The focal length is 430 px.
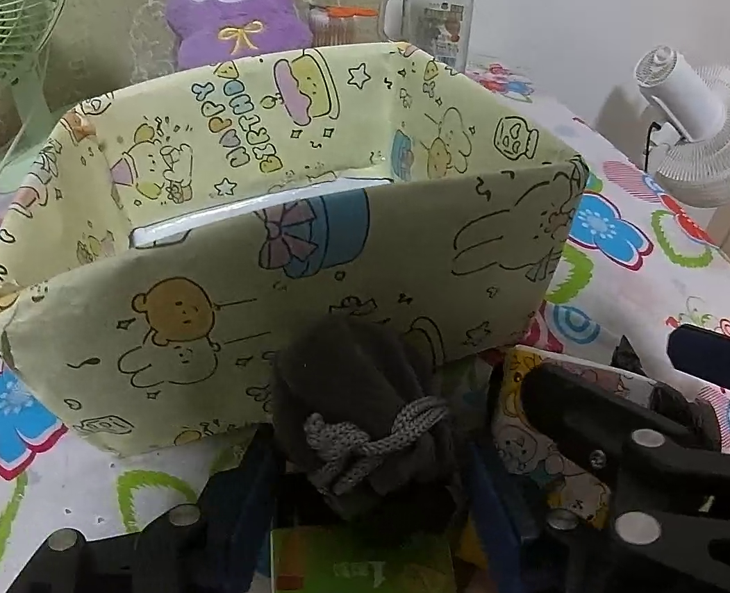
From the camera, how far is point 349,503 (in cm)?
9.8

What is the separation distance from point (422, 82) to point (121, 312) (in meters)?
0.183

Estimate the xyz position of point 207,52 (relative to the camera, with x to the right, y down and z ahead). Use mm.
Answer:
(-150, -237, 342)

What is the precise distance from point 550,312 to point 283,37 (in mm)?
353

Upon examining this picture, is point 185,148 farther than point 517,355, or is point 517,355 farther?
point 185,148

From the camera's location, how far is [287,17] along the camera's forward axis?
0.360m

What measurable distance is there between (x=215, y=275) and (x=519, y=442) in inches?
3.81

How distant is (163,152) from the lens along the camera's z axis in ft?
0.669

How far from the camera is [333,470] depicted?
96 mm

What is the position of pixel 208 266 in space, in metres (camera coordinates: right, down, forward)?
(-0.037, -0.007, 0.095)

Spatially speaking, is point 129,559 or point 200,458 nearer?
point 129,559

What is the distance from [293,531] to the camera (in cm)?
10.7

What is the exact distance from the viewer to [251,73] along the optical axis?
197 mm

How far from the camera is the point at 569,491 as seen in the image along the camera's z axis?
4.39 inches

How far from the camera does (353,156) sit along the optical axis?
0.821 feet

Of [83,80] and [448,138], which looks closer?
[448,138]

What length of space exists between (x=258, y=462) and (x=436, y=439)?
4.5 centimetres
